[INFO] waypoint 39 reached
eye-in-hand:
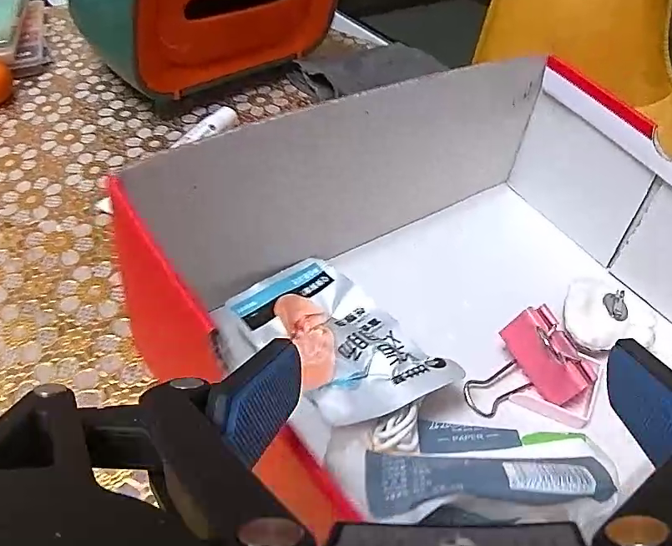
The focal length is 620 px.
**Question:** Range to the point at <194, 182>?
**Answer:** The camera is 26.5 cm from the point at <194, 182>.

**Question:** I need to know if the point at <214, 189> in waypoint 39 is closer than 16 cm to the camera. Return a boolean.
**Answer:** False

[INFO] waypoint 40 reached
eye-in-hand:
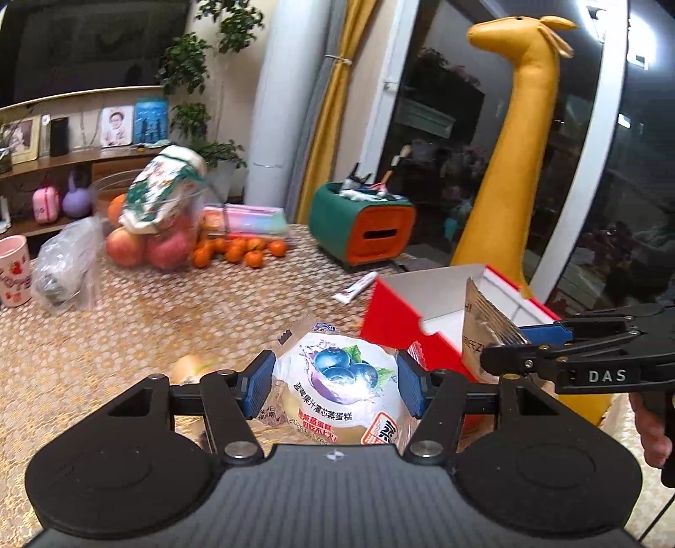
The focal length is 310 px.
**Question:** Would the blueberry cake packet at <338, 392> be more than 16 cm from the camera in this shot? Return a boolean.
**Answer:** False

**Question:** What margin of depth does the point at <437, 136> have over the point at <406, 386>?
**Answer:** The point at <437, 136> sits 189.4 cm further back.

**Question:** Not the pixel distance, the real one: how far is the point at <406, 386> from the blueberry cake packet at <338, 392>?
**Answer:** Around 2.9 cm, point to point.

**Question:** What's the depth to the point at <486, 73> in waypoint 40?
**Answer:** I'd estimate 190.4 cm.

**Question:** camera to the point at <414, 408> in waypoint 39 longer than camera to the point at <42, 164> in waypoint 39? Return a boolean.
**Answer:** False

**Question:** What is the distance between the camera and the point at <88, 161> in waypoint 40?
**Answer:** 111.8 cm.

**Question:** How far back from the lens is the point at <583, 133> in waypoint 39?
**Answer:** 36.4 cm, roughly.

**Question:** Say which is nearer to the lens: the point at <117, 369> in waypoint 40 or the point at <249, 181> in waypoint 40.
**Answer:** That would be the point at <117, 369> in waypoint 40.

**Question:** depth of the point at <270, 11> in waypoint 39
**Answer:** Roughly 44.8 cm.

